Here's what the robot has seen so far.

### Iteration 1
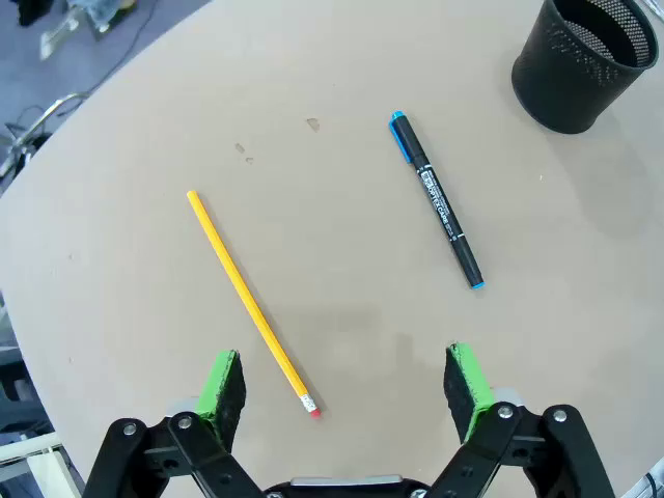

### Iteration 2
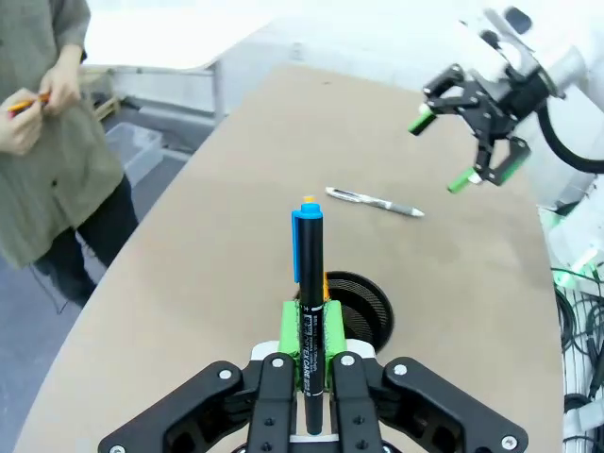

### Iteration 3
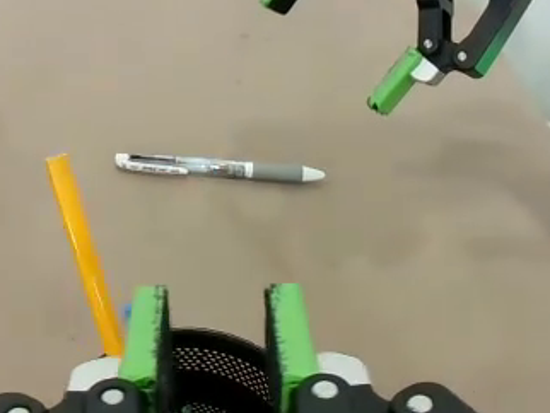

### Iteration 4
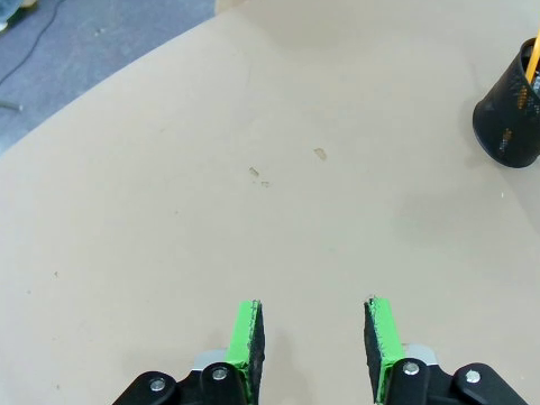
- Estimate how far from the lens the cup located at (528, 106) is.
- ~270 mm.
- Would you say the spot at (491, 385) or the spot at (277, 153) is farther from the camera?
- The spot at (277, 153).
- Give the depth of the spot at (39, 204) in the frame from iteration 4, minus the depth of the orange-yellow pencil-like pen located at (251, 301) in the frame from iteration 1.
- 77 mm.
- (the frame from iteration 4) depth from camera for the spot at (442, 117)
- ~355 mm.
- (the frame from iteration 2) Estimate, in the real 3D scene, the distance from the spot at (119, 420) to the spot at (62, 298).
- ~1330 mm.
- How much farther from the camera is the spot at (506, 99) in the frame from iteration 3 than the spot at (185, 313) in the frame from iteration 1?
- 275 mm.
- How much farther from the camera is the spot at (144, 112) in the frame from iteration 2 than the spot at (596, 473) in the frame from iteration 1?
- 1910 mm.
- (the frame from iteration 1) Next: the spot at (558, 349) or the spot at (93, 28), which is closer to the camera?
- The spot at (558, 349).
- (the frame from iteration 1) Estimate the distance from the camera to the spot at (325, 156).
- ~264 mm.
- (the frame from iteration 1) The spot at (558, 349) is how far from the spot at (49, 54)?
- ~2636 mm.
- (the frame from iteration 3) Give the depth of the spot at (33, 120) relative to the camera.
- ~418 mm.
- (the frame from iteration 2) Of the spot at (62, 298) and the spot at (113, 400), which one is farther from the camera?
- The spot at (62, 298).
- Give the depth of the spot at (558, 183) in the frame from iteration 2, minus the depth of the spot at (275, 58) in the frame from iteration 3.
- 943 mm.
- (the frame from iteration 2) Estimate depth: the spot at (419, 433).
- ~86 mm.
